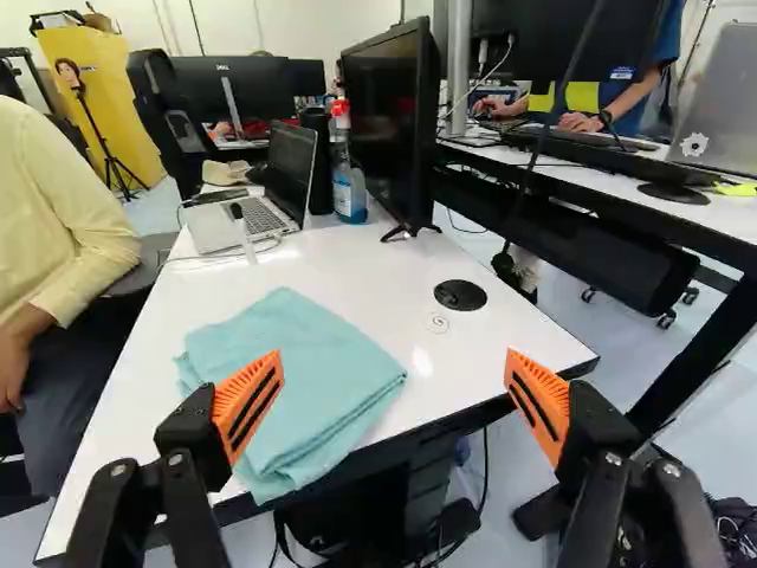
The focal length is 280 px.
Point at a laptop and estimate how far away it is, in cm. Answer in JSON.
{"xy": [275, 213], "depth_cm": 75.4}
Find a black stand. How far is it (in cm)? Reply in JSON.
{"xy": [111, 162], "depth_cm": 328.7}
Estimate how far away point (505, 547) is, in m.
0.797
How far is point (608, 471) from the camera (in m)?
0.098
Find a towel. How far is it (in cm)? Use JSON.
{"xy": [343, 381], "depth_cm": 32.9}
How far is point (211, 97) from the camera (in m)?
2.151
